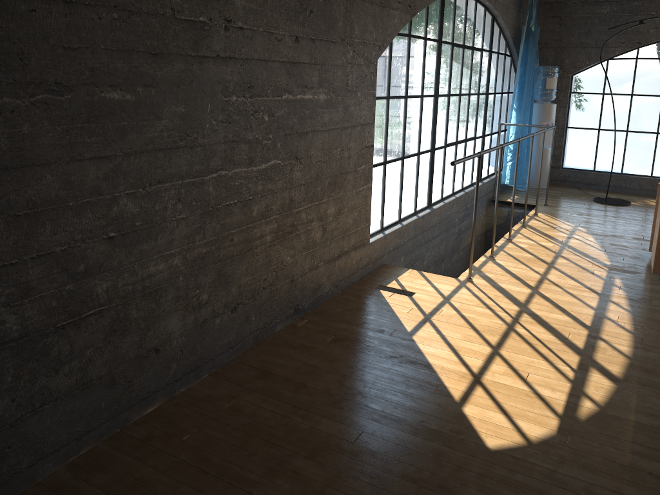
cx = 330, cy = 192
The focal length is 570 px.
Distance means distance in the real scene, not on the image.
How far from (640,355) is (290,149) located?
6.42ft

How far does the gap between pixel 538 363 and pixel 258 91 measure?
1.78 m

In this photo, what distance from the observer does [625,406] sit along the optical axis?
90.4 inches

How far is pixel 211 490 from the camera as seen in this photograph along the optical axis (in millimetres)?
1767

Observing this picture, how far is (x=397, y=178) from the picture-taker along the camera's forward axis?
59.0ft

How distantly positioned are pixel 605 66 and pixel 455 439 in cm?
2223

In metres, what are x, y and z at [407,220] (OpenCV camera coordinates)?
(0.59, 0.21, 4.35)

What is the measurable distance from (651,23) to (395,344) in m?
5.58

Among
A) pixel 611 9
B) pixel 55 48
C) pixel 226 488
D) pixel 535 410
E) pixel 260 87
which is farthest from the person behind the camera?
pixel 611 9

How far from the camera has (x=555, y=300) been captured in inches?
134

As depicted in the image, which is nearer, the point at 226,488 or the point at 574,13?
the point at 226,488

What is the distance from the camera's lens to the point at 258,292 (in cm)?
270

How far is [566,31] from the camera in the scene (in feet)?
22.5

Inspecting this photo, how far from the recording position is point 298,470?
1.87 meters

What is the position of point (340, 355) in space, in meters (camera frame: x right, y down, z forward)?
(0.05, 0.76, 2.65)

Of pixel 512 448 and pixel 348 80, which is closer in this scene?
pixel 512 448

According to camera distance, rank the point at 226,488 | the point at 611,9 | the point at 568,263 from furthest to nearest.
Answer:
1. the point at 611,9
2. the point at 568,263
3. the point at 226,488

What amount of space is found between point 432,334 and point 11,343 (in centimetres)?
193

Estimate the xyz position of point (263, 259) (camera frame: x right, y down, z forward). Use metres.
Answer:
(-0.31, 0.32, 2.70)

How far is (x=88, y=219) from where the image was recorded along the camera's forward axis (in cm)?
183

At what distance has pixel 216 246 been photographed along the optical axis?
7.84 feet

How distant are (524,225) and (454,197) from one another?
0.66 metres

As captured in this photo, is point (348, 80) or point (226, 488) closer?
point (226, 488)
